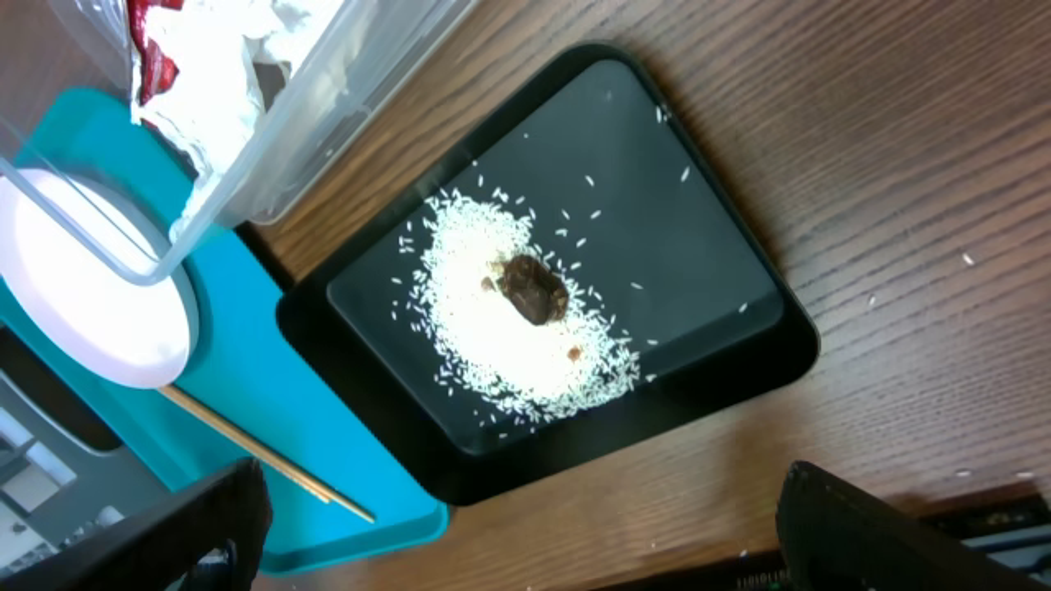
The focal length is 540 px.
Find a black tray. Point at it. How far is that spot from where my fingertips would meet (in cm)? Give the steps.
Where the fingertips would meet: pixel (519, 489), depth ≈ 9.5 cm
Black tray: pixel (582, 128), depth ≈ 26.7 cm
Ahead = object depth − fingertip depth = 26.7 − 9.5 = 17.2 cm
Right of the fingertips ≈ 3.1 cm
Down from the fingertips ≈ -11.7 cm
Distance = √(ahead² + right² + down²) = √(17.2² + 3.1² + (-11.7)²) = 21.0 cm
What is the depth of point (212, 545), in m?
0.079
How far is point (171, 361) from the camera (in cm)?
43.6
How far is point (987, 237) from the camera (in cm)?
23.9
